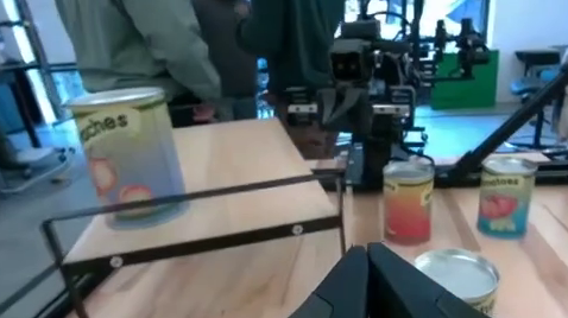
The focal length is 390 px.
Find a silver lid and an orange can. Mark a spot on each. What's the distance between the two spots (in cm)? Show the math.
Silver lid: at (503, 164), depth ≈ 51.1 cm
Orange can: at (408, 176), depth ≈ 48.7 cm
Offset across the image ≈ 13.3 cm
Depth offset = 51.1 - 48.7 = 2.4 cm
Straight-line distance = √(offset across the image² + depth offset²) = √(13.3² + 2.4²) = 13.5 cm
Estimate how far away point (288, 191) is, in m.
0.345
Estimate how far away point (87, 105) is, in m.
0.264
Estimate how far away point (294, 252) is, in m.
0.528
